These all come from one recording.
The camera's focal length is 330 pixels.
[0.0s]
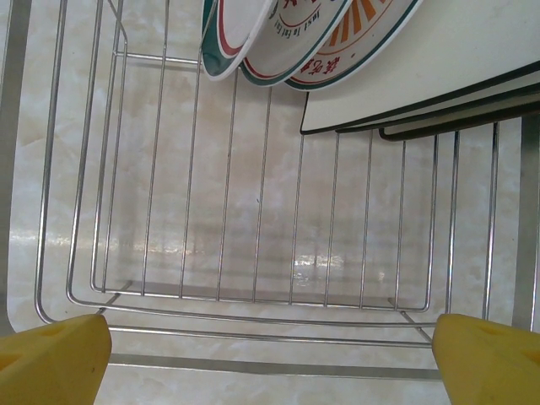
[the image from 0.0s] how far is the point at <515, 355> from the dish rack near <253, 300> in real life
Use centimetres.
24.1cm.
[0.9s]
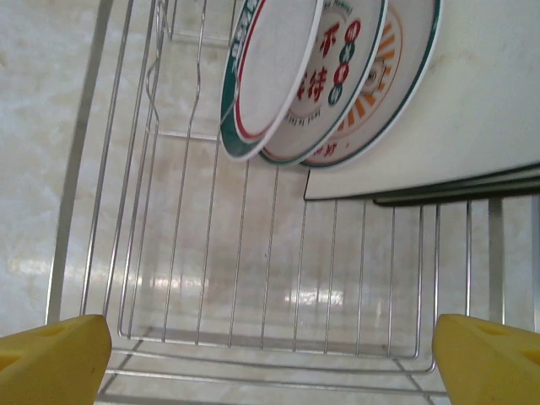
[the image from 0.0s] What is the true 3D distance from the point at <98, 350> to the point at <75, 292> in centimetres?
23.5cm.
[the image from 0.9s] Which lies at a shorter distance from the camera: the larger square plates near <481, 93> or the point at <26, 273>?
The larger square plates near <481, 93>.
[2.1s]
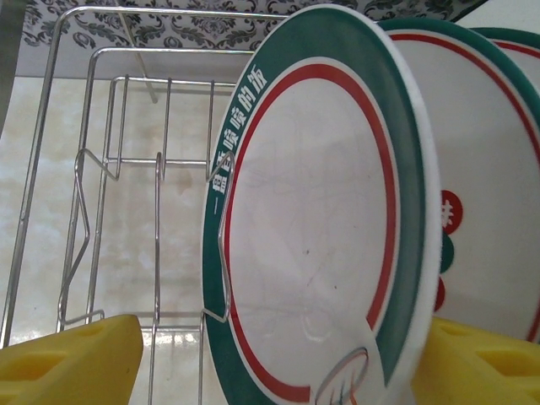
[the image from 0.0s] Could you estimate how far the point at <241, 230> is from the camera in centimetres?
29.7cm.
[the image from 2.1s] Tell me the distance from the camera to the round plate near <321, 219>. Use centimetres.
12.5cm.
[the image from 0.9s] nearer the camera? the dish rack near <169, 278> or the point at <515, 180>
The point at <515, 180>.
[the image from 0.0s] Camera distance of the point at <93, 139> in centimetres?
29.1cm.
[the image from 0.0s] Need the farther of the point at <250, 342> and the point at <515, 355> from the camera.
The point at <250, 342>.
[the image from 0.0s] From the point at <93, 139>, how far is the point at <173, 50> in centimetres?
10.8cm.
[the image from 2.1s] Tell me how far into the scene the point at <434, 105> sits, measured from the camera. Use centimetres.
12.2cm.
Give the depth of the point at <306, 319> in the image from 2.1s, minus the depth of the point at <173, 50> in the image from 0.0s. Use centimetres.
-17.3cm.
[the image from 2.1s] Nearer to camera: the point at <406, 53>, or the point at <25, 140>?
The point at <406, 53>.
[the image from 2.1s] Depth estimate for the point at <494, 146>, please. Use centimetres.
10.3cm.
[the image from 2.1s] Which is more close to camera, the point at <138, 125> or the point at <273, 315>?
The point at <273, 315>.
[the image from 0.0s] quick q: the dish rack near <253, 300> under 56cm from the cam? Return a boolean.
True
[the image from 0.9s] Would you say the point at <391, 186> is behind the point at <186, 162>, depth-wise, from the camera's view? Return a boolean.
False
